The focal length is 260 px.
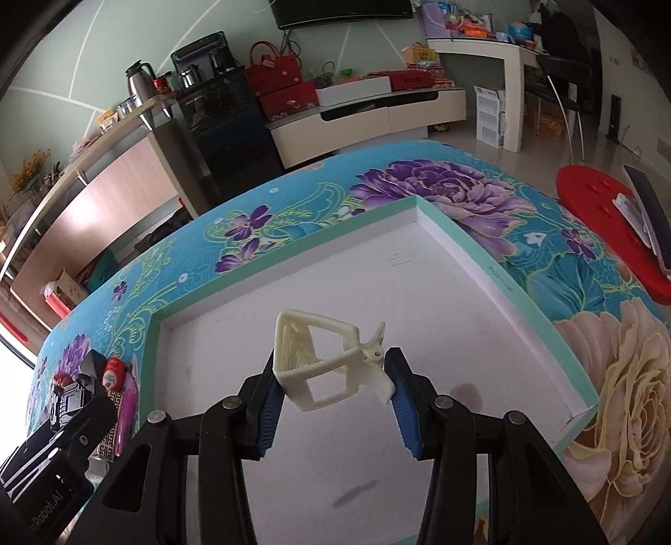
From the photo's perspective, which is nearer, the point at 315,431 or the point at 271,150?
the point at 315,431

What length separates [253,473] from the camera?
13.1 cm

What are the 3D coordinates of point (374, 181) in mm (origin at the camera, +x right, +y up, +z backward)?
(50, 135, -303)

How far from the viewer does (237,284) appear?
22.7 centimetres

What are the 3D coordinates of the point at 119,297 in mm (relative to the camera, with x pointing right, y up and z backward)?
(-334, -15, -296)

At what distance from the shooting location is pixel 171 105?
853mm

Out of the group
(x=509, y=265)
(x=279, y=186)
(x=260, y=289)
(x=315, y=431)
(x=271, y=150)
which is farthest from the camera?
(x=271, y=150)

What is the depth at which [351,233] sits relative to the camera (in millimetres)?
230

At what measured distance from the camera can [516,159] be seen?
109.9 cm

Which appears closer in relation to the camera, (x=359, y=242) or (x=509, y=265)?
(x=509, y=265)

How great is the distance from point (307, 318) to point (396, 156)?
0.337 metres

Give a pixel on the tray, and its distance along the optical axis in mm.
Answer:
[495,289], 162 mm

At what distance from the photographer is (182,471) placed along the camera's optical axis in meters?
0.055

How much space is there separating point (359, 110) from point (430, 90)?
1.699ft

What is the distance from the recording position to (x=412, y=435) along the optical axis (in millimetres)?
69

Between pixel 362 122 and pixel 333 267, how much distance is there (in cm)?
126.7

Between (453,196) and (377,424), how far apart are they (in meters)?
0.243

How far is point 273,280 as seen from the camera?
23.5cm
